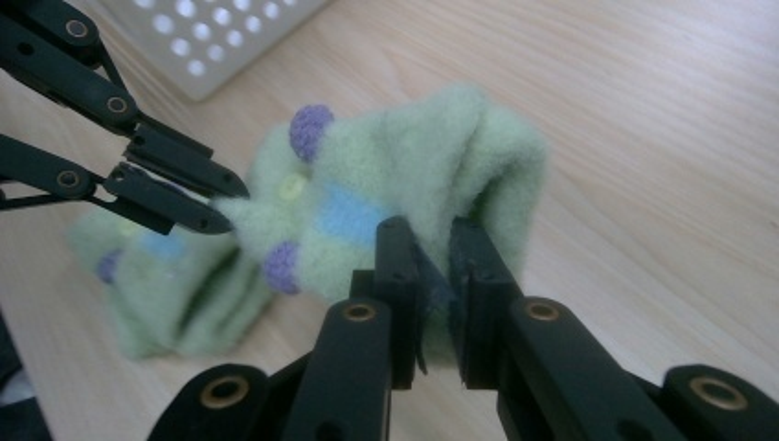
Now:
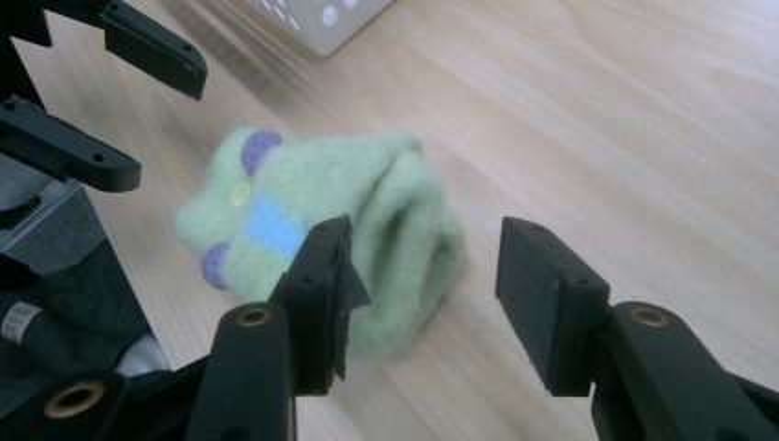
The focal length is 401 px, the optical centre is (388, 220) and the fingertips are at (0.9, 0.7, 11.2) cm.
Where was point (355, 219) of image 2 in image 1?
[151, 254]
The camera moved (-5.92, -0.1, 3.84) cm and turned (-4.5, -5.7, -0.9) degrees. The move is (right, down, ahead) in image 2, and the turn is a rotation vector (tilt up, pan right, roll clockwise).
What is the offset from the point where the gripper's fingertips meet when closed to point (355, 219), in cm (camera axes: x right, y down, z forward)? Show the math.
In image 1: (151, 254)
Lens distortion: small
Without the rotation = (151, 254) rotated by (4.5, 5.7, 0.9) degrees = (202, 218)
Disparity in x = 202 - 355 = -153 px
Pixels from centre = 202 - 388 = -186 px
Depth = (focal length × move right - pixels from centre × move ahead) / disparity = (401 × (-5.92) - (-186) × 3.84) / (-153) = (-2373.92 - (-714.24)) / (-153) = -1659.68 / (-153) = 10.8 cm
Right of the camera = (x - centre x) × depth / focal length = (355 - 388) × 10.8 / 401 = -0.9 cm
Down from the camera = (y - centre y) × depth / focal length = (219 - 220) × 10.8 / 401 = 0.0 cm
From the fingertips = (right, down, depth) - fingertips = (-0.9, 0.0, 10.8) - (0.9, 0.7, 11.2) = (-1.8, -0.7, -0.4) cm
Between the fingers? yes
